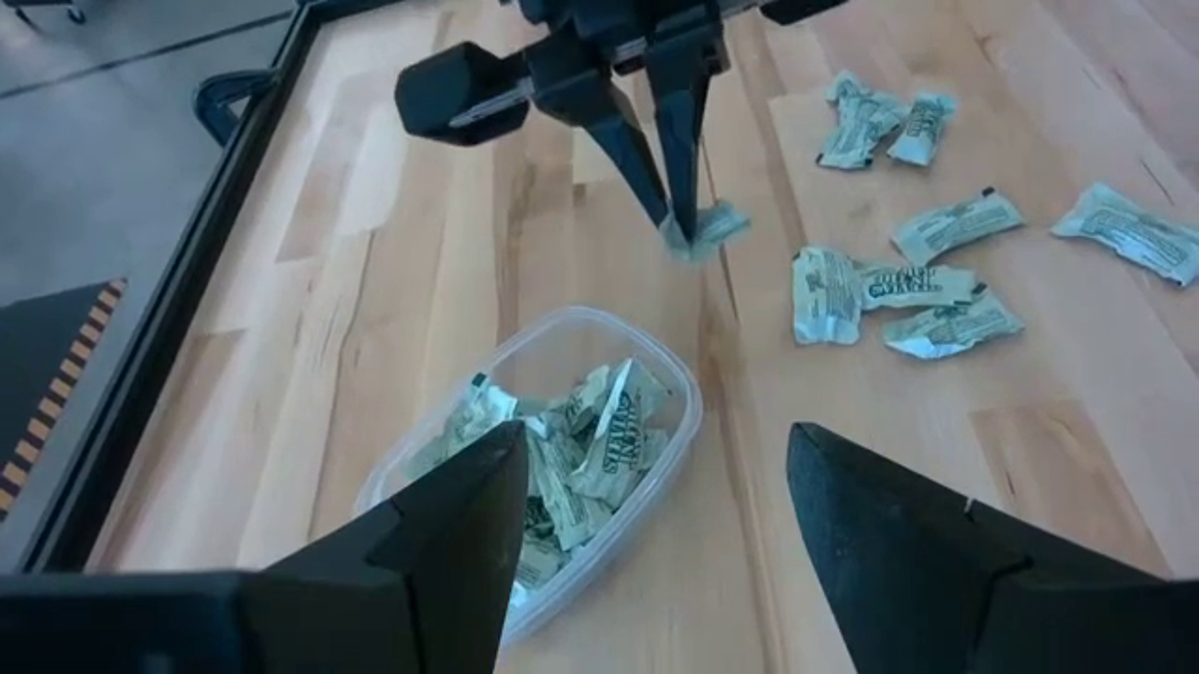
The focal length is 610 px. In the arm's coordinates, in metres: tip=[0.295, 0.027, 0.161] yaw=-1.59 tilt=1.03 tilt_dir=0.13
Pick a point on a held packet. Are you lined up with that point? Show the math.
Held packet: at (705, 229)
Spot straight below the gripper: (732, 642)
Gap right in the picture: about 0.013 m, ignoring height (the point only appears left of the landing spot because of the viewpoint)
Gap up in the picture: about 0.141 m
Picture right, in the arm's axes = (cos(yaw), sin(yaw)) = (cos(-1.59), sin(-1.59)) = (-0.019, -1.000)
Picture up, in the arm's axes = (-sin(yaw), cos(yaw)) = (1.000, -0.019)
Move = gap right * picture right + gap up * picture up = 0.013 * (-0.019, -1.000) + 0.141 * (1.000, -0.019) = (0.141, -0.016) m
Target = tip + move = (0.295, 0.027) + (0.141, -0.016) = (0.436, 0.011) m
Distance to move = sqrt(0.141^2 + (-0.016)^2) = 0.142 m
Lined up (within 0.02 m)? 0.142 >= 0.02, so no
